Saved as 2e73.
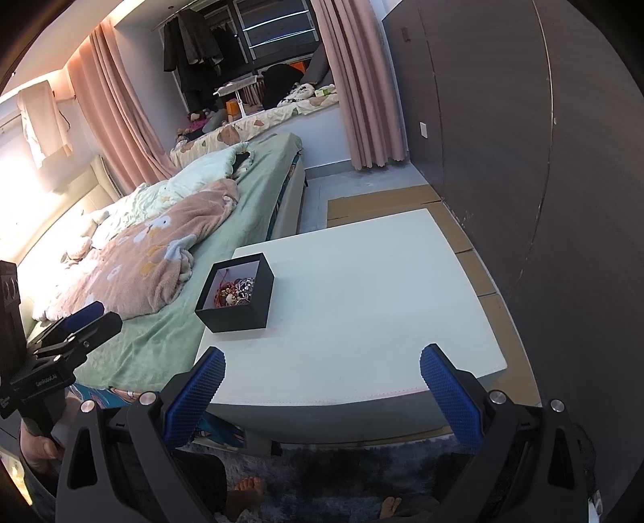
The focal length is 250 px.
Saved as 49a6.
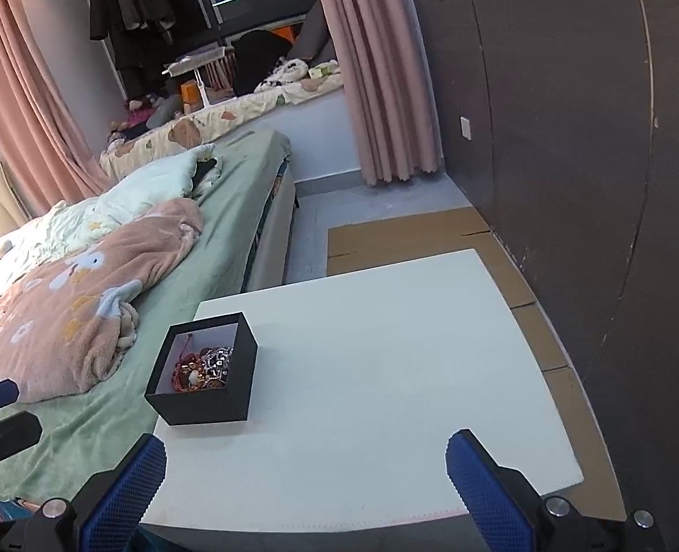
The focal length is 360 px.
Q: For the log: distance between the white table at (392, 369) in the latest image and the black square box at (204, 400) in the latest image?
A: 20.6cm
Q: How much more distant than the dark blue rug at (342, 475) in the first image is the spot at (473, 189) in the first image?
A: 34.0cm
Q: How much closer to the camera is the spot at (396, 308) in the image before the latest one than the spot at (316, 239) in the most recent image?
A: 126.7cm
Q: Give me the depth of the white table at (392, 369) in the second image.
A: 37.9cm
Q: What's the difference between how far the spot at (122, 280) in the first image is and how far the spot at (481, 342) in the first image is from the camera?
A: 23.7cm
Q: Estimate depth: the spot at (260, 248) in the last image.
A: 107.2cm
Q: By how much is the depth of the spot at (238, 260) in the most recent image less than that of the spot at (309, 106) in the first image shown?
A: 72.0cm
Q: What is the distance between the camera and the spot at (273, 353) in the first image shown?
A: 34.0cm
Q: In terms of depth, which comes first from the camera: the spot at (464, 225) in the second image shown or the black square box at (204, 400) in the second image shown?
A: the black square box at (204, 400) in the second image shown
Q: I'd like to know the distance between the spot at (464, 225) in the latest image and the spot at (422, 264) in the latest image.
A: 103.8cm
